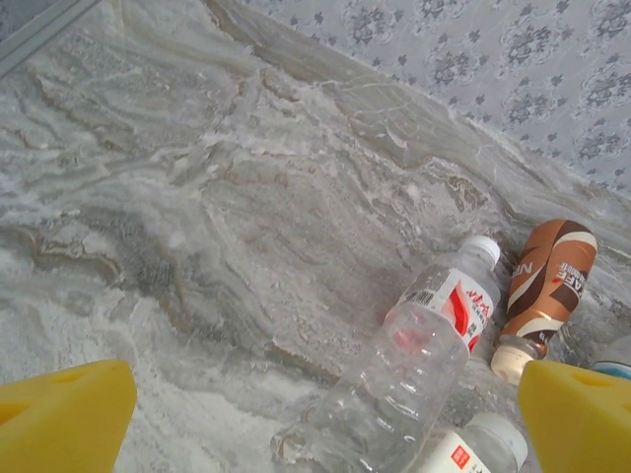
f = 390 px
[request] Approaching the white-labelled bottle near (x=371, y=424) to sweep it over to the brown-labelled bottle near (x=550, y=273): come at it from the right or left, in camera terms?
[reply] left
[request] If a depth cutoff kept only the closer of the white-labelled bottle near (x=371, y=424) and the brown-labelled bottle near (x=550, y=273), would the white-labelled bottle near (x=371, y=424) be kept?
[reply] yes
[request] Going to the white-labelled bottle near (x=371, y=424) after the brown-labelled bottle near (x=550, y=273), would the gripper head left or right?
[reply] left
